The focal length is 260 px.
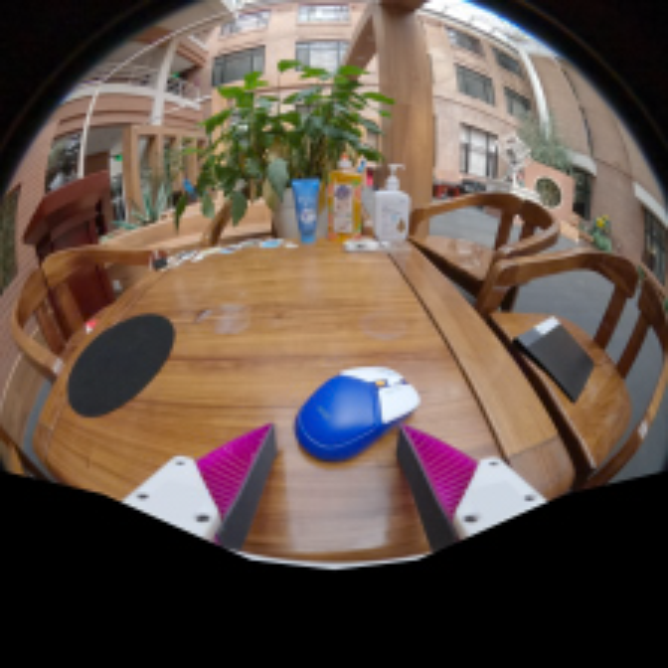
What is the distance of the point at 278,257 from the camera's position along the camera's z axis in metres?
0.525

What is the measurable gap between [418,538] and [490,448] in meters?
0.100

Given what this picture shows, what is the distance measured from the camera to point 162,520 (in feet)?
0.172

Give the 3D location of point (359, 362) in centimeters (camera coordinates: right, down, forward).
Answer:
(2.6, 3.0, 27.0)

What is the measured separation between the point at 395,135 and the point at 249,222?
1.202 metres

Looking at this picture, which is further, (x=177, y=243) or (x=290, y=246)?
(x=177, y=243)

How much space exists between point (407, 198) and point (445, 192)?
6419 mm

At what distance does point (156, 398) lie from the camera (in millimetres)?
223

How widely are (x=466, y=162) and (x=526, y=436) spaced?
771.4 cm

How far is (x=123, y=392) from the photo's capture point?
0.222m

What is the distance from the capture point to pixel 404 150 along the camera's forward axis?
51.65 inches

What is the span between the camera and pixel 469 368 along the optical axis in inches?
9.98

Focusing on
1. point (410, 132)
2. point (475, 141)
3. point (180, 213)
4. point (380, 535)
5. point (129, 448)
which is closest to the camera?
point (380, 535)

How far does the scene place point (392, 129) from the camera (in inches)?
50.09

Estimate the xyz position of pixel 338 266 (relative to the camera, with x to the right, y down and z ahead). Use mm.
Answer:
(8, -123, 475)

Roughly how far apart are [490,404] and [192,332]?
14.37 inches

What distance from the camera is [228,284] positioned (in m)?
0.430

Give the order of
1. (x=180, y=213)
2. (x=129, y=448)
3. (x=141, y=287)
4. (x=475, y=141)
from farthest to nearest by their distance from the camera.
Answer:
(x=475, y=141) > (x=180, y=213) > (x=141, y=287) > (x=129, y=448)

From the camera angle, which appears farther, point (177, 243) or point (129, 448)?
point (177, 243)

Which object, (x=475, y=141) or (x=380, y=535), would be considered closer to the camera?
(x=380, y=535)

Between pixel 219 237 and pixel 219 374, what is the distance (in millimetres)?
902

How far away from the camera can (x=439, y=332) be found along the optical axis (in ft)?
1.033

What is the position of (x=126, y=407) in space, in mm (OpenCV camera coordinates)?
(-228, 81, 208)
